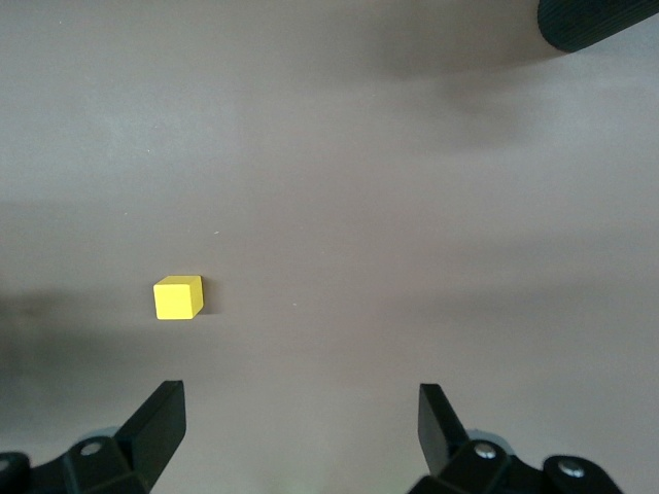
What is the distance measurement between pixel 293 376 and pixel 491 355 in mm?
300

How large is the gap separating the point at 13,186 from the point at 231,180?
307mm

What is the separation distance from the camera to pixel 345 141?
53.8 centimetres

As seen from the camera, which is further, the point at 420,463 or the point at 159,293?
the point at 420,463

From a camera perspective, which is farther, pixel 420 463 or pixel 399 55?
pixel 420 463

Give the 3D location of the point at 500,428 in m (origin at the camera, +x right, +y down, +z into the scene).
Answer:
(0.265, 0.283, 0.622)

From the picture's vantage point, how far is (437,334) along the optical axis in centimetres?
59.2

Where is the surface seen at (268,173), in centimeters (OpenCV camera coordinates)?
(-8.8, -10.3, 54.7)

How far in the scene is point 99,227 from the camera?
1.849 feet

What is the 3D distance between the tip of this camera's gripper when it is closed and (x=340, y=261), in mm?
410

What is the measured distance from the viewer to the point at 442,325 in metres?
0.589

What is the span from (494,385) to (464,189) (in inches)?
11.96

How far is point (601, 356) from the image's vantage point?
23.46 inches

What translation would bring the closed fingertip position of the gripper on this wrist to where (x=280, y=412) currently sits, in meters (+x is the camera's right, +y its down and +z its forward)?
(-0.070, 0.195, 0.455)

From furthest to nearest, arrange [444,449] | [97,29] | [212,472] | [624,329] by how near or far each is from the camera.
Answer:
1. [212,472]
2. [624,329]
3. [97,29]
4. [444,449]

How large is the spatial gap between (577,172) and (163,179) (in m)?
0.571

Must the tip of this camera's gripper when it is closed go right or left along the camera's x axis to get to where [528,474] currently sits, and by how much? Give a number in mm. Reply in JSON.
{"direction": "right", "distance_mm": 62}

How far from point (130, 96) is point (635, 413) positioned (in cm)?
87.7

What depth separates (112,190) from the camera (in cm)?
55.3

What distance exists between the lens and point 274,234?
1.850ft

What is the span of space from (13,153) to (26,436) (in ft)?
1.451

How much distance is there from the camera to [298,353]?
1.966 feet

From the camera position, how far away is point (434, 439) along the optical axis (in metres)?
0.128

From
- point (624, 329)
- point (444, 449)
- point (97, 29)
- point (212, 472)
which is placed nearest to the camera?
point (444, 449)

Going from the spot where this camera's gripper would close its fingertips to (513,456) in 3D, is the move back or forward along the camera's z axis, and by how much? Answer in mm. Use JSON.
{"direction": "back", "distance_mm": 58}

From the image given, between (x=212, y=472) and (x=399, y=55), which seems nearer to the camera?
(x=399, y=55)

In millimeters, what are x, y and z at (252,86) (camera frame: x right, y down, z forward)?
(-105, -214, 525)
